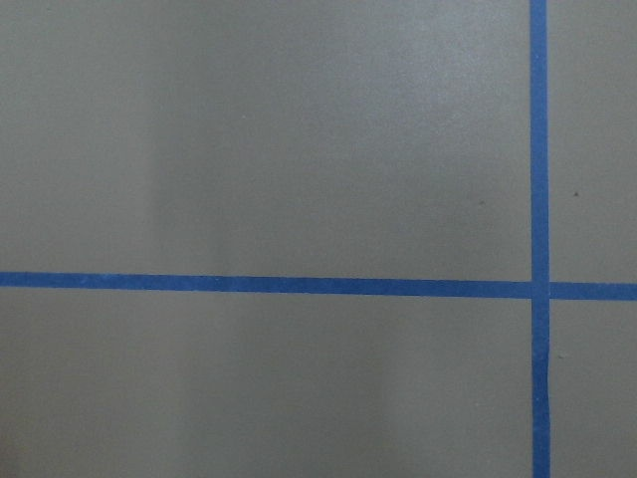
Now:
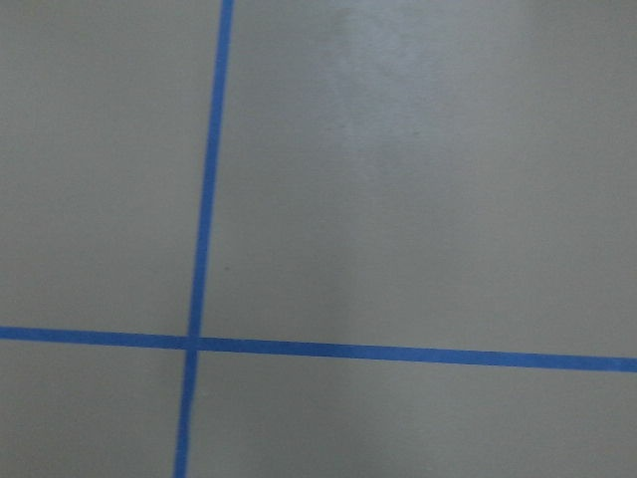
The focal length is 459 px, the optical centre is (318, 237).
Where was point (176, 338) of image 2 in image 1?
[518, 284]
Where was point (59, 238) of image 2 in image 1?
[350, 170]
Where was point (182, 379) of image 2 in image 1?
[531, 337]
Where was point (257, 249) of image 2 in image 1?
[614, 167]
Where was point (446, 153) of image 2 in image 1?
out of view
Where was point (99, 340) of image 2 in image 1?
[414, 292]
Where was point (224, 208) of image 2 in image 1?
[563, 119]
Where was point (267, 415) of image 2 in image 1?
out of view
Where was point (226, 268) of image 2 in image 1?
[575, 193]
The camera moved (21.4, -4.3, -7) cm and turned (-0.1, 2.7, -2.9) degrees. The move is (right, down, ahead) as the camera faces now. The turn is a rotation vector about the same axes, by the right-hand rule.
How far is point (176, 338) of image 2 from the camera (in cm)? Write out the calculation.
Same point in image 1: (518, 284)
Lens distortion: small
Corrected for the turn = (518, 284) rotated by (0.1, -2.7, 2.9) degrees = (490, 292)
Parallax in x = 490 - 176 = 314 px
Pixels from centre = 490 - 318 = 172 px
Depth = (focal length · move right - pixels from centre · move ahead) / parallax = (459 · 21.4 - 172 · (-7)) / 314 = (9822.6 - (-1204)) / 314 = 11026.6 / 314 = 35.1 cm
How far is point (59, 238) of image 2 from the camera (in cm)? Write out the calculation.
Same point in image 1: (350, 170)
Lens distortion: small
Corrected for the turn = (350, 170) rotated by (0.1, -2.7, 2.9) degrees = (332, 170)
Parallax in x = 332 - 59 = 273 px
Pixels from centre = 332 - 318 = 14 px
Depth = (focal length · move right - pixels from centre · move ahead) / parallax = (459 · 21.4 - 14 · (-7)) / 273 = (9822.6 - (-98)) / 273 = 9920.6 / 273 = 36.3 cm
